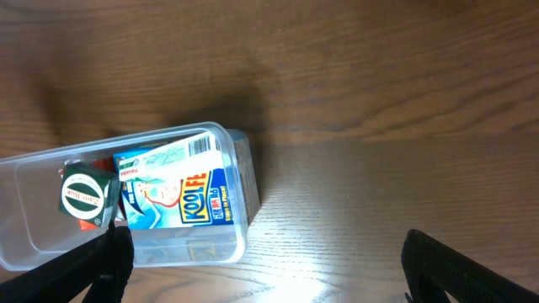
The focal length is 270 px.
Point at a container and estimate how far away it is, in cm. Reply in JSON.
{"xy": [42, 234], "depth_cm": 36.2}
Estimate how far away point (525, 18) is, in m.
0.255
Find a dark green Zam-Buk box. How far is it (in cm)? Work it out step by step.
Position in the image: (90, 185)
Endpoints: (63, 185), (117, 203)
Size in the image = √((117 − 63)² + (203 − 185)²) = 57 px
Actual size ≈ 6.6 cm
Depth = focal length × actual size / size in the image = 270 × 6.6 / 57 = 31.3 cm
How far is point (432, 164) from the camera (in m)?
0.290
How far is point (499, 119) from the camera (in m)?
0.271
